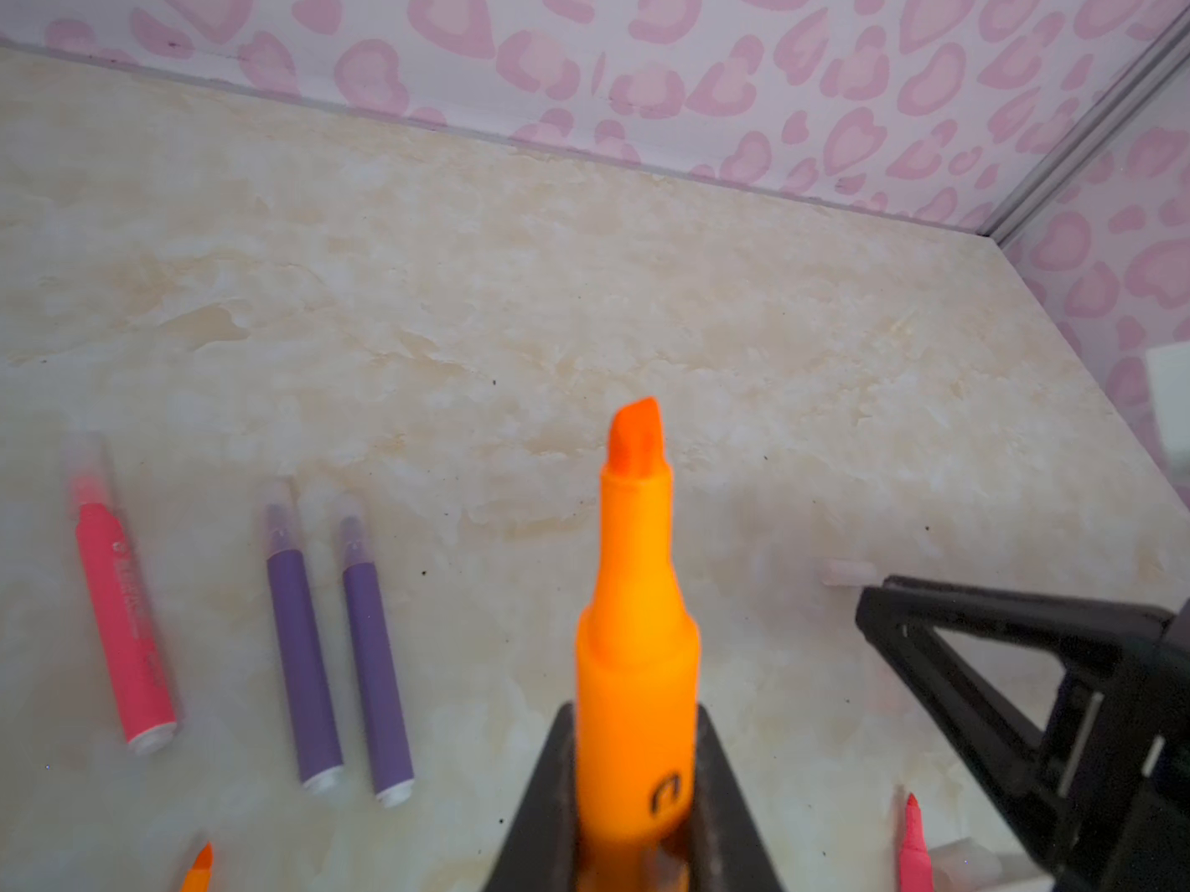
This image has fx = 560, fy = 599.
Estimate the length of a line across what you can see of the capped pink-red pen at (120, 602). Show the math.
Real size: about 14.6 cm
Edges: (81, 439), (156, 748)
Size in pixels = sqrt((156 - 81)^2 + (748 - 439)^2) = 318 px
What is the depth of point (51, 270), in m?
0.313
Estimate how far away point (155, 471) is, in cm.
27.6
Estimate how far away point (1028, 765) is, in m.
0.162
